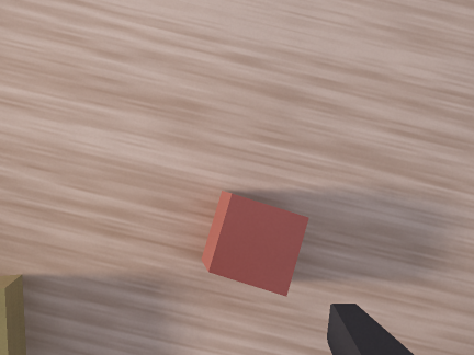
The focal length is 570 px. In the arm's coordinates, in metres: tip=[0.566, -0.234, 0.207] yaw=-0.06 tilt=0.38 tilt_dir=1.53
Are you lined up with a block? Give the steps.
Block: at (254, 243)
Spot straight below the gripper: (147, 249)
Gap right in the image ≈ 0.040 m
Gap up in the image ≈ 0.006 m
Image right, in the arm's axes = (cos(yaw), sin(yaw)) = (cos(-0.06), sin(-0.06)) = (0.998, -0.060)
Image up, in the arm's axes = (-sin(yaw), cos(yaw)) = (0.060, 0.998)
Move = gap right · image right + gap up · image up = 0.040 · (0.998, -0.060) + 0.006 · (0.060, 0.998) = (0.040, 0.004) m
New position = tip + move = (0.566, -0.234) + (0.040, 0.004) = (0.606, -0.230) m
Distance to move = √(0.040² + 0.004²) = 0.040 m
Lined up (within 0.02 m)? 0.040 ≥ 0.02, so no
